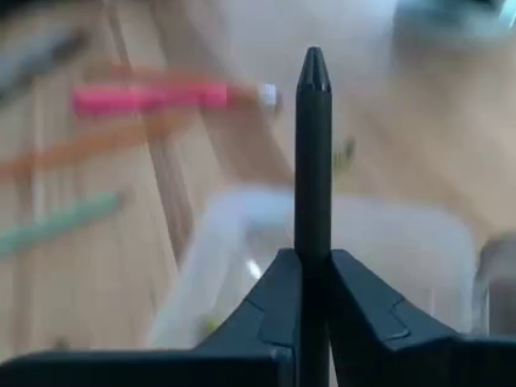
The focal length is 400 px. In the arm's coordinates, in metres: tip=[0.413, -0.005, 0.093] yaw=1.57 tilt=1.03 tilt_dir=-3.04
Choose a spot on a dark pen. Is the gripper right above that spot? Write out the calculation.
Dark pen: at (310, 160)
Spot straight below the gripper: (307, 264)
Gap right in the picture: about 0.005 m
Gap up in the picture: about 0.014 m
Picture right, in the arm's axes = (cos(yaw), sin(yaw)) = (cos(1.57), sin(1.57)) = (0.001, 1.000)
Picture up, in the arm's axes = (-sin(yaw), cos(yaw)) = (-1.000, 0.001)
Move = gap right * picture right + gap up * picture up = 0.005 * (0.001, 1.000) + 0.014 * (-1.000, 0.001) = (-0.014, 0.005) m
Goal = tip + move = (0.413, -0.005) + (-0.014, 0.005) = (0.399, 0.000) m
Distance to move = sqrt((-0.014)^2 + 0.005^2) = 0.015 m
Lined up (within 0.02 m)? 0.015 < 0.02, so yes
